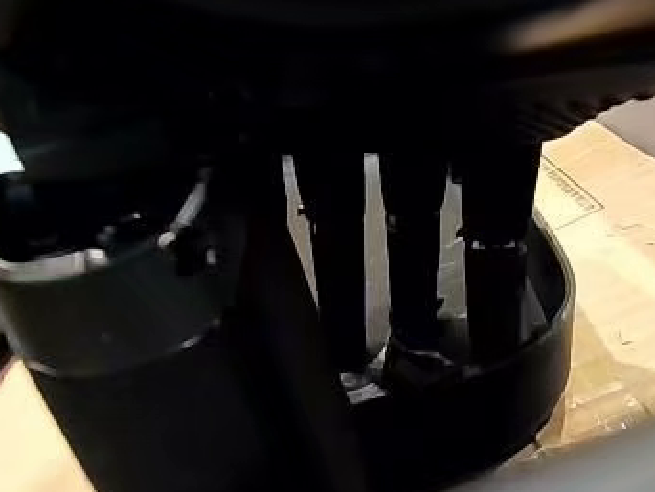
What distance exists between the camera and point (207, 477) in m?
0.062

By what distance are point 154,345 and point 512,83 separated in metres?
0.044

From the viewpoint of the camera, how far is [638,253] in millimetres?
168

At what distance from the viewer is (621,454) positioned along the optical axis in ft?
0.306

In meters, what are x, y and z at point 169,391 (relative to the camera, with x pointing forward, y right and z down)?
(0.058, -0.016, 0.015)

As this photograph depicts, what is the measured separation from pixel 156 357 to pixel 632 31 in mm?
55

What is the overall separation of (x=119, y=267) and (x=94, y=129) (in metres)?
0.015

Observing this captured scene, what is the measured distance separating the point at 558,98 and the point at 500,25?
0.039 ft

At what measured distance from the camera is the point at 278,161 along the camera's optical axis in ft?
0.216

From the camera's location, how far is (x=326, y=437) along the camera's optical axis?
0.228ft

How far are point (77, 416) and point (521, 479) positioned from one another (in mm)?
75

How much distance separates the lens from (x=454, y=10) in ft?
0.176

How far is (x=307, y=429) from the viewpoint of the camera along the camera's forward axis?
0.218 feet

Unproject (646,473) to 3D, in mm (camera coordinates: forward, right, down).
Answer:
(87, 52, 37)

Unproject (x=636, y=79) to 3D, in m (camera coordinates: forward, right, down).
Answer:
(0.060, 0.031, -0.017)

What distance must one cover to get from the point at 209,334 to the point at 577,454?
76mm

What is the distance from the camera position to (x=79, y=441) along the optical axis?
64 mm

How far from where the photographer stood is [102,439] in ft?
0.200
